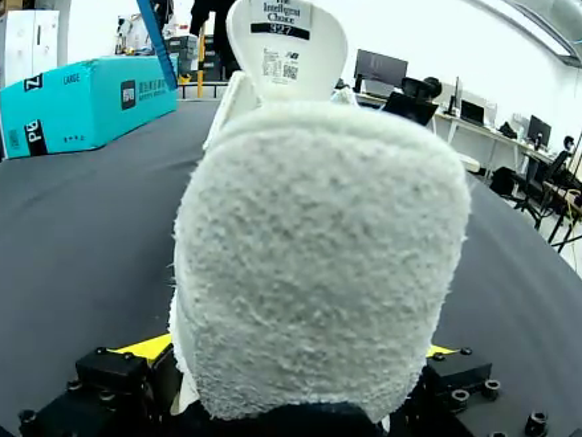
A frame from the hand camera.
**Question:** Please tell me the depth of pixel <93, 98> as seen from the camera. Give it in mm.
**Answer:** ~336 mm

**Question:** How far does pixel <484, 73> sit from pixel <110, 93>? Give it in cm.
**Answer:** ~409.1 cm

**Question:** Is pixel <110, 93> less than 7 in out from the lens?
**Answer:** No

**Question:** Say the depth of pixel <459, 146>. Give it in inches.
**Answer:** ~121.0 in

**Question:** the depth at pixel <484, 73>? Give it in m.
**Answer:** ~2.695 m

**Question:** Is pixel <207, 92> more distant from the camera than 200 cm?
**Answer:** Yes

